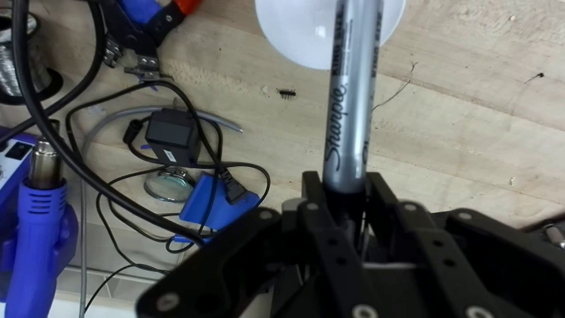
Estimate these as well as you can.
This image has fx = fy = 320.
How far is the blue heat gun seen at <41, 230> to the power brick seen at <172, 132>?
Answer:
6.3 in.
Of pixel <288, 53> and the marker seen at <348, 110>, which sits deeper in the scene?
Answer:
Pixel <288, 53>.
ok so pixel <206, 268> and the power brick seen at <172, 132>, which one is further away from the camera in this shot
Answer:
The power brick seen at <172, 132>.
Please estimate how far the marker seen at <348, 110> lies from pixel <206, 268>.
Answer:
3.5 in.
